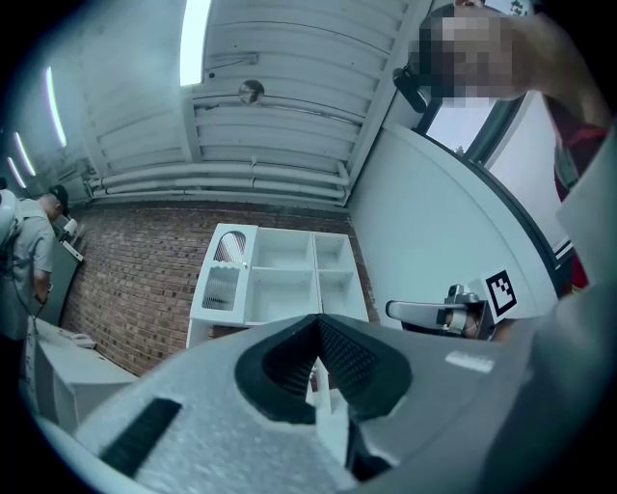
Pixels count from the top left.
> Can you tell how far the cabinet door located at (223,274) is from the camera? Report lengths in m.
0.79 metres
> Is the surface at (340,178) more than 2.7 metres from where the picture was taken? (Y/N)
N
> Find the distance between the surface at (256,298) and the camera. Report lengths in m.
0.96 metres
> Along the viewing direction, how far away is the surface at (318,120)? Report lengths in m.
1.23 metres
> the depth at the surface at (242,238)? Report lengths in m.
0.94 metres
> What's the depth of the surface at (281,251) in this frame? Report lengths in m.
1.23 metres
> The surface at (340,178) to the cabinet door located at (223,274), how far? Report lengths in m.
1.33 metres
